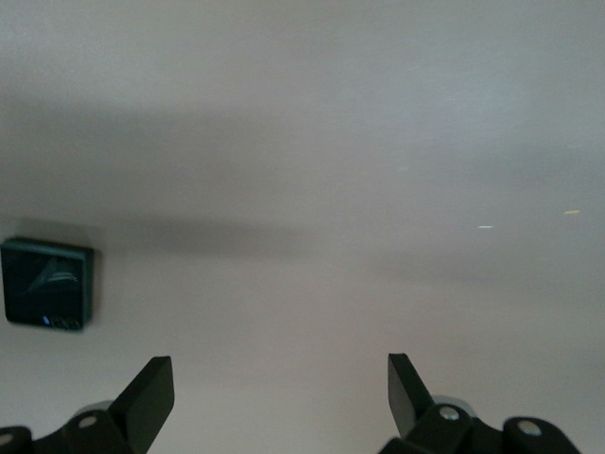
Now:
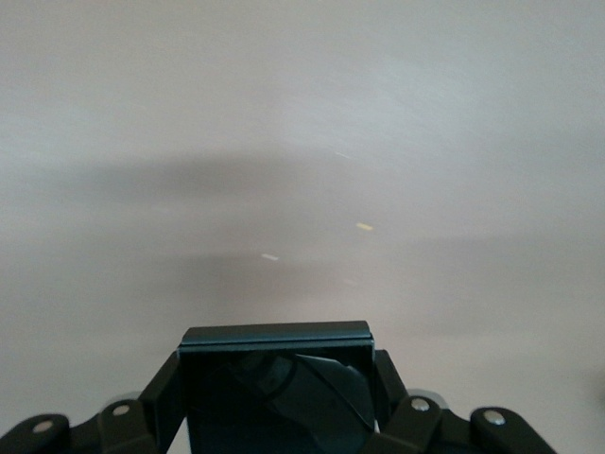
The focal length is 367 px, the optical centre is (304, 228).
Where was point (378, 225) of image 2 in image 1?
[584, 213]
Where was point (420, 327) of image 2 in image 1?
[587, 305]
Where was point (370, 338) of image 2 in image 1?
moved
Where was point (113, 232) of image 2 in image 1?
[357, 183]
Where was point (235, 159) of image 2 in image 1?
[486, 134]
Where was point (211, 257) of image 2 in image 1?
[436, 219]
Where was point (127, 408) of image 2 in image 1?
on the gripper
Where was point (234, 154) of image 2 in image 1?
[487, 130]
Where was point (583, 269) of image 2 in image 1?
out of view
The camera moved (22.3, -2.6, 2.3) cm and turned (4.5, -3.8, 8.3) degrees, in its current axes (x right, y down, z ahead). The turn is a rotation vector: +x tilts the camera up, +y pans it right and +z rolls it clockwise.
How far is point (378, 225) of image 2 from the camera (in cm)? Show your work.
In image 1: (584, 213)
Lens distortion: small
Corrected for the turn = (584, 213) rotated by (-4.5, 3.8, -8.3) degrees = (620, 198)
Parallax in x = 620 − 378 = 242 px
Pixels from centre = 620 − 304 = 316 px
Depth = (focal length × move right − pixels from centre × move ahead) / parallax = (367 × 22.3 − 316 × 2.3) / 242 = (8184.1 − 726.8) / 242 = 7457.3 / 242 = 30.8 cm
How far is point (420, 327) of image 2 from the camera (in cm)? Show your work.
In image 1: (587, 305)
Lens distortion: small
Corrected for the turn = (587, 305) rotated by (-4.5, 3.8, -8.3) degrees = (644, 294)
Parallax in x = 644 − 420 = 224 px
Pixels from centre = 644 − 304 = 340 px
Depth = (focal length × move right − pixels from centre × move ahead) / parallax = (367 × 22.3 − 340 × 2.3) / 224 = (8184.1 − 782) / 224 = 7402.1 / 224 = 33.0 cm
